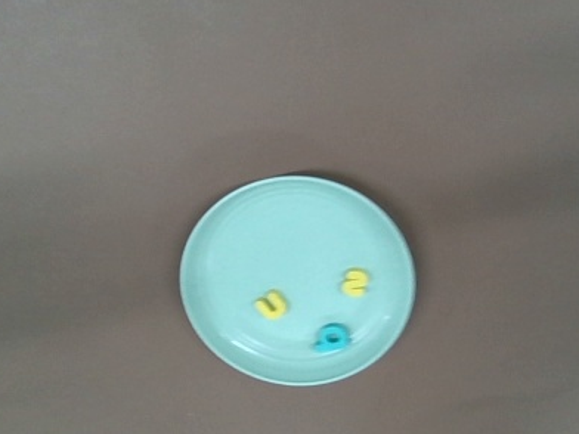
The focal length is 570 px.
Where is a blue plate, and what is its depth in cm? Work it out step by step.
Position in the image: (297, 270)
Endpoints: (180, 280), (414, 280)
Apparent size = 414 - 180 = 234 px
True size ≈ 19.8 cm
Depth = focal length · true size / apparent size = 570 · 19.8 / 234 = 48.2 cm
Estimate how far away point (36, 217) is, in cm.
50.4
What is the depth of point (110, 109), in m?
0.461
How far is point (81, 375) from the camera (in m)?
0.570
